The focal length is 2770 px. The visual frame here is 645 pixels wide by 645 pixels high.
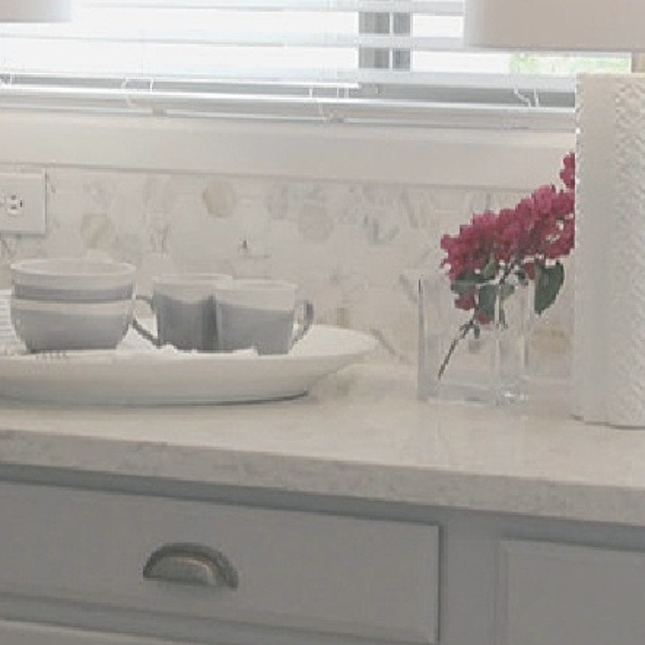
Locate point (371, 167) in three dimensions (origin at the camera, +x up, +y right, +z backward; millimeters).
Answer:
(183, 58, -3286)

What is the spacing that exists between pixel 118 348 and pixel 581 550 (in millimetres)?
680

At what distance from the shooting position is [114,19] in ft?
11.5

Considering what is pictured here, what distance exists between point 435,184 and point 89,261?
16.5 inches

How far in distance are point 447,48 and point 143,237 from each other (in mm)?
468

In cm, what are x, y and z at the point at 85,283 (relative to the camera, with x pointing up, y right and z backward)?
(4, -25, -296)

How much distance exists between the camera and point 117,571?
275cm

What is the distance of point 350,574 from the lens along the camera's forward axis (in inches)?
104

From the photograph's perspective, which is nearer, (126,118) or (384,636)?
(384,636)

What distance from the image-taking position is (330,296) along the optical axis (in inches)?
132

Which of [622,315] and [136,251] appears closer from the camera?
[622,315]

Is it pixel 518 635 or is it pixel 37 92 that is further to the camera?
pixel 37 92

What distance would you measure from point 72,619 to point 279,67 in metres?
0.88

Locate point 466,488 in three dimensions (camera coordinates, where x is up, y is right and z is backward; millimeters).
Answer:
(-153, 133, -2559)

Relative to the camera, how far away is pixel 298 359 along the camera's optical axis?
2922 mm

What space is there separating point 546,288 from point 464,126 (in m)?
0.37

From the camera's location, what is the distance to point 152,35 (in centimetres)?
346

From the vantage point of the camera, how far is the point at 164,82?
349 cm

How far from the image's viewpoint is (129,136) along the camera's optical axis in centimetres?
344

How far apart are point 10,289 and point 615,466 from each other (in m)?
0.93

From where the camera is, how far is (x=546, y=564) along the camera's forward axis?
256 centimetres
